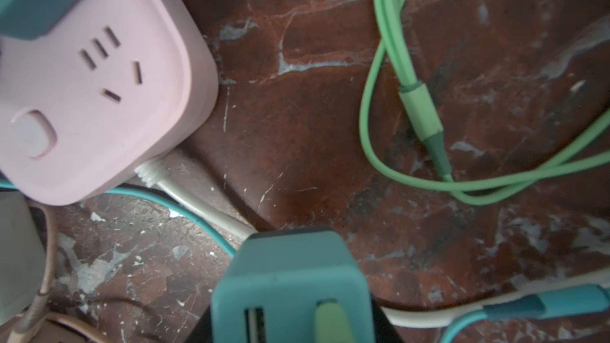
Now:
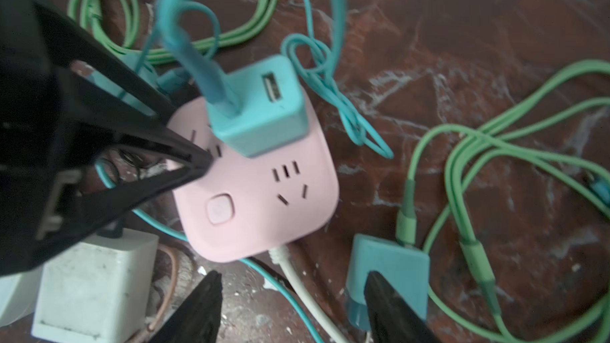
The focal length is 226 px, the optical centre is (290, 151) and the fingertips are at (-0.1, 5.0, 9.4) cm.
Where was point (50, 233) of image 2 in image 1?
out of view
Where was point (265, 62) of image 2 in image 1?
out of view
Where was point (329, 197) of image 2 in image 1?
[177, 71]
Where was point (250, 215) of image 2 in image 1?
[77, 132]
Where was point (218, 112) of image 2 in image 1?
out of view
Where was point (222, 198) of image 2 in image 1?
[28, 119]
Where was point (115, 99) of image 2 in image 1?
out of view
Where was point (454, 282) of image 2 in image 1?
[403, 151]
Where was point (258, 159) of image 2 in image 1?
[51, 39]
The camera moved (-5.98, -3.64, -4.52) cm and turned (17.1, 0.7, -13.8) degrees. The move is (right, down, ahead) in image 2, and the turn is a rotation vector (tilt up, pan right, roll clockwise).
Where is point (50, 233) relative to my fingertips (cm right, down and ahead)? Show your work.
Same point in image 1: out of view, so can't triangulate
Depth by eye ≈ 7.9 cm
Right of the camera ≈ -8.4 cm
Down from the camera ≈ 2.7 cm
From the fingertips = (right, down, depth) - fingertips = (-8.4, 2.7, 7.9) - (-0.1, 5.0, 9.4) = (-8.3, -2.3, -1.5) cm
Would closing now pinch that exact spot? no
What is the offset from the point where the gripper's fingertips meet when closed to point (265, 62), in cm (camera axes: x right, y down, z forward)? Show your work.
Same point in image 1: out of view, so can't triangulate
Depth by eye ≈ 9.5 cm
Right of the camera ≈ -1.1 cm
Down from the camera ≈ -3.5 cm
From the fingertips = (right, down, depth) - fingertips = (-1.1, -3.5, 9.5) - (-0.1, 5.0, 9.4) = (-1.0, -8.5, 0.1) cm
Would closing now pinch that exact spot? no
